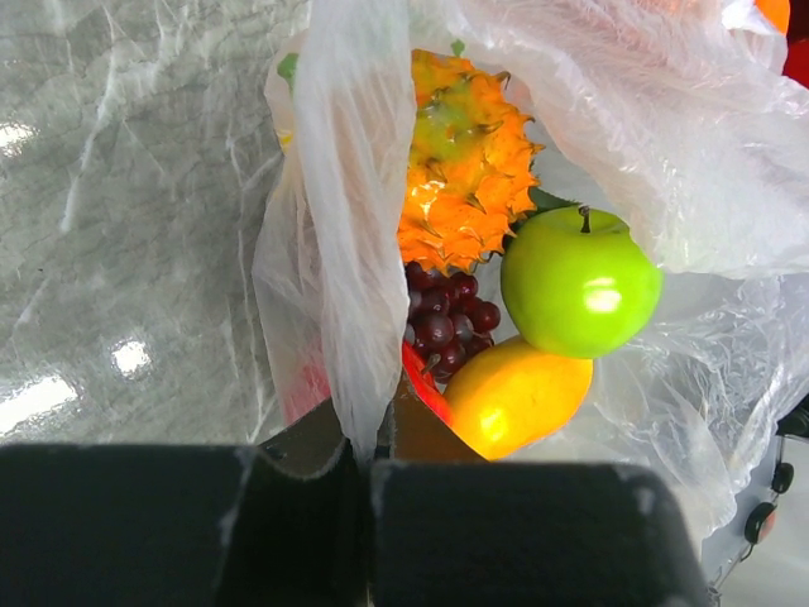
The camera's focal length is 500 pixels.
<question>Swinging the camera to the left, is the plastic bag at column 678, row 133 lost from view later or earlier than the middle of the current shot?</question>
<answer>earlier</answer>
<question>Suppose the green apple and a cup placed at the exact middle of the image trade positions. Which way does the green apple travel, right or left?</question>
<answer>left</answer>
